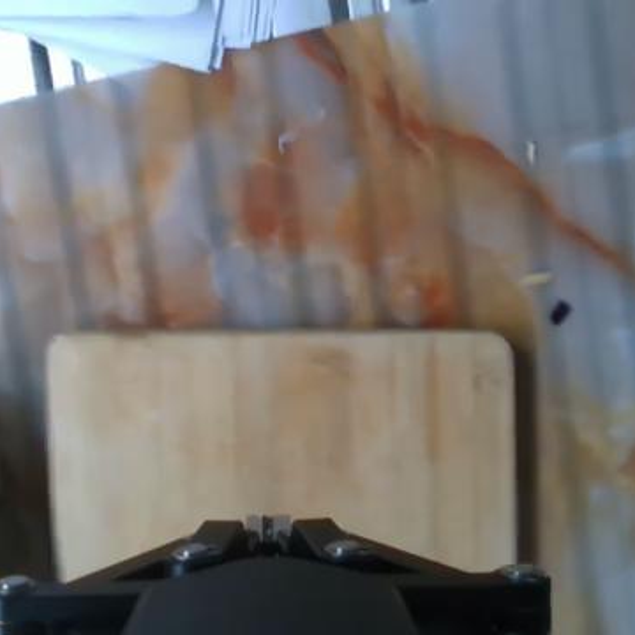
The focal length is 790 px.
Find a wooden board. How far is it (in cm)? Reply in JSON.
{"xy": [346, 425], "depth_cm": 39.6}
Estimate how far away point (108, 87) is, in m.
0.419
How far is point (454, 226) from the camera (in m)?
0.400
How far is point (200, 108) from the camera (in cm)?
41.3
